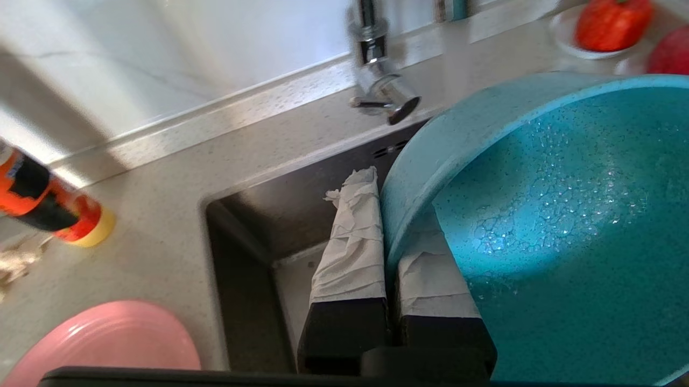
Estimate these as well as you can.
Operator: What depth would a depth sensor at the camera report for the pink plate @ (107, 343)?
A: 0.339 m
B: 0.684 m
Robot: A
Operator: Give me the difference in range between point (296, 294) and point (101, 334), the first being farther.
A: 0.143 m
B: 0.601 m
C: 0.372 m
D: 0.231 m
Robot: D
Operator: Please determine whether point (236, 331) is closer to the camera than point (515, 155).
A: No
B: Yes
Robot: A
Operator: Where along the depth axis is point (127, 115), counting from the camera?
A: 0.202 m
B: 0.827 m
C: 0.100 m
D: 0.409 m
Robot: D
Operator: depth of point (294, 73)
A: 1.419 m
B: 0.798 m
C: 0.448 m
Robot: C
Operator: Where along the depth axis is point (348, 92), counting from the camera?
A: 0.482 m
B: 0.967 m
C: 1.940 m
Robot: A
